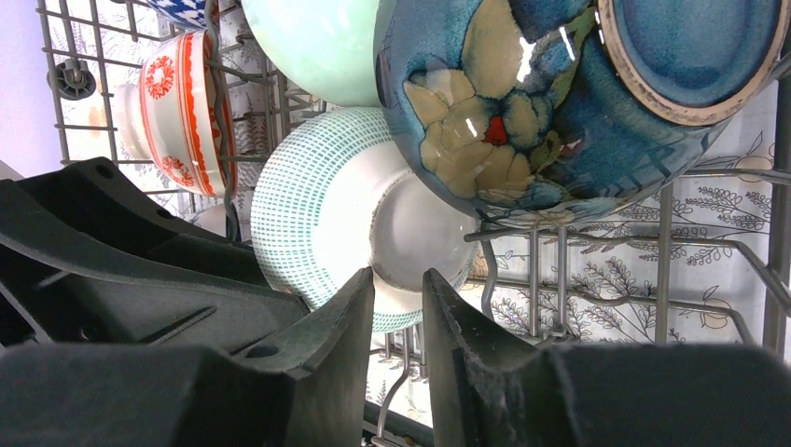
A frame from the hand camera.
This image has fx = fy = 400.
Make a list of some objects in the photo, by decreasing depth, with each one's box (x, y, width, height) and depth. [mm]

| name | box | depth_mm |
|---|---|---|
| white orange patterned bowl | [138, 32, 99, 165] | 228 |
| light green bowl | [242, 0, 137, 106] | 169 |
| blue white patterned bowl | [251, 107, 228, 225] | 160 |
| blue floral ceramic bowl | [374, 0, 417, 228] | 101 |

